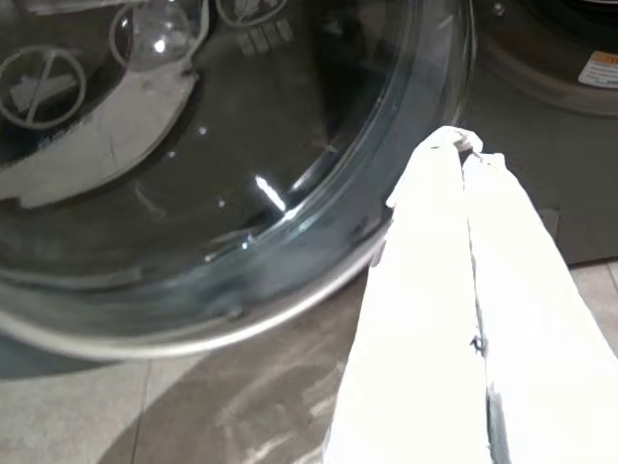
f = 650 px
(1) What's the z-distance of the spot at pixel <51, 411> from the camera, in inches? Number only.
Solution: 38.4
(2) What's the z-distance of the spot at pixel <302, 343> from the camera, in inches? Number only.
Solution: 37.9
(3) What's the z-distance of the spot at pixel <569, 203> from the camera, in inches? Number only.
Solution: 32.7
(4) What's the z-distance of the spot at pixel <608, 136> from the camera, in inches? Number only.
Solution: 29.3
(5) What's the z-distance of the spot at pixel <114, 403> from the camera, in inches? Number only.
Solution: 37.9
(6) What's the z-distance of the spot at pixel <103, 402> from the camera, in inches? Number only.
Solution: 38.1
